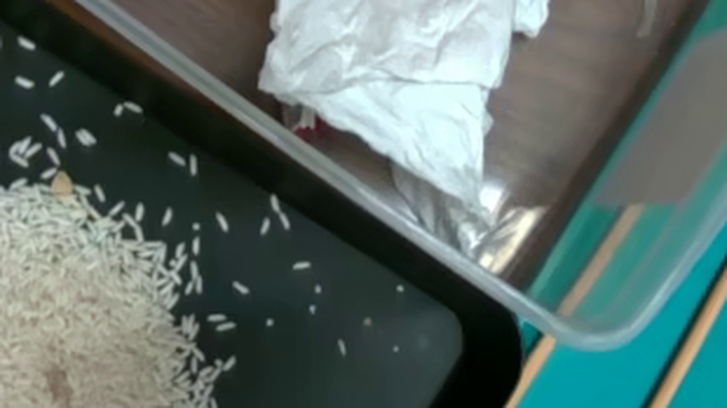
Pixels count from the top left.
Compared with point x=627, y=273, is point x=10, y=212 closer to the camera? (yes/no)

No.

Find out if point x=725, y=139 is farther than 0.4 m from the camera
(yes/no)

No.

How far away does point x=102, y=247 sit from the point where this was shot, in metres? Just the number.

0.276

